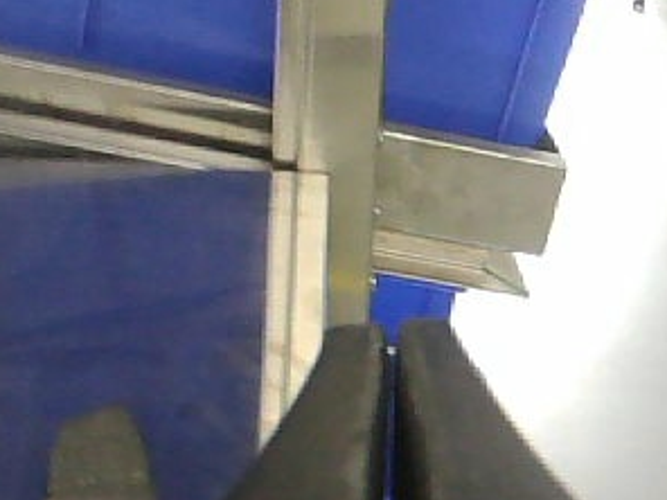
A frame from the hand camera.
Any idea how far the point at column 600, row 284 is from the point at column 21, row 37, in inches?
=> around 77.6 in
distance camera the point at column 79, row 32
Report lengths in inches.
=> around 29.2 in
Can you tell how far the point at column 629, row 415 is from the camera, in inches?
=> around 82.6 in
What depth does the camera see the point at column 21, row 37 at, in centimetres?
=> around 74.6 cm
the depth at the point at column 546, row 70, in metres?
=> around 0.764 m
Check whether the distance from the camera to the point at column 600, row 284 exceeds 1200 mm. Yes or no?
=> yes
